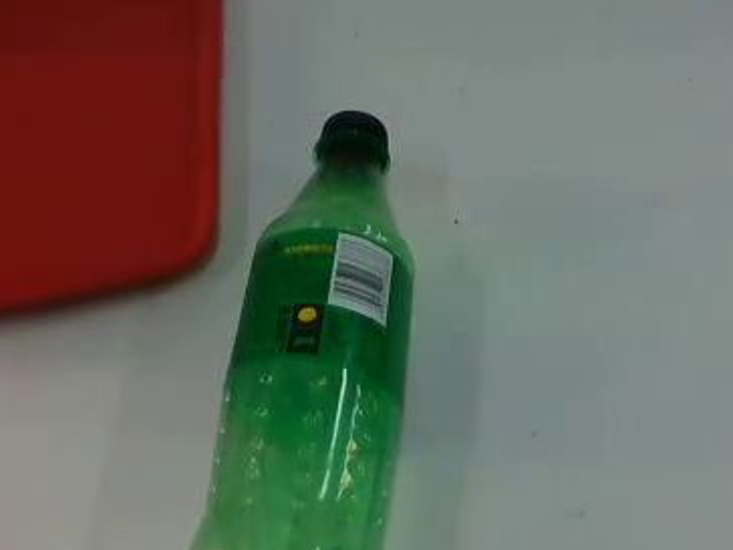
Estimate the camera's range to the red tray. Not visible? Then just say 'N/A'. -> 588 mm.
Using depth, how far is the surface at [725, 444] from the surface at [715, 83]? -> Looks like 205 mm.
need distance the surface at [399, 103] to the surface at [643, 33] -> approx 131 mm
Find the green plastic bottle and give the pixel. Not visible? Then just say 'N/A'. -> [309, 424]
